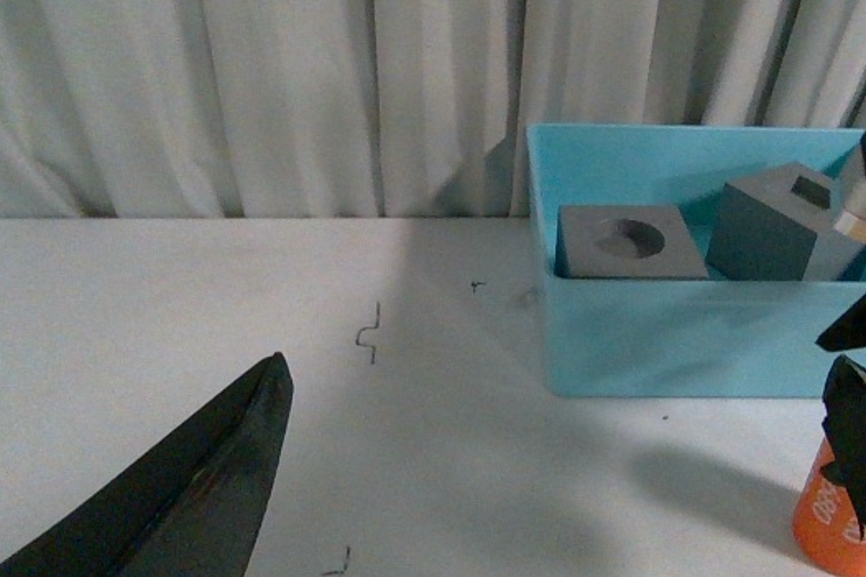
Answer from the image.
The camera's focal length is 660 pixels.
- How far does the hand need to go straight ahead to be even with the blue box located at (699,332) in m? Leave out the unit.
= 0.237
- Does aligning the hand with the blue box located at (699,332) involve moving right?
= yep
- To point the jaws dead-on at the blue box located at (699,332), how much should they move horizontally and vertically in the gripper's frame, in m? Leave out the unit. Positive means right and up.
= 0.123, -0.189
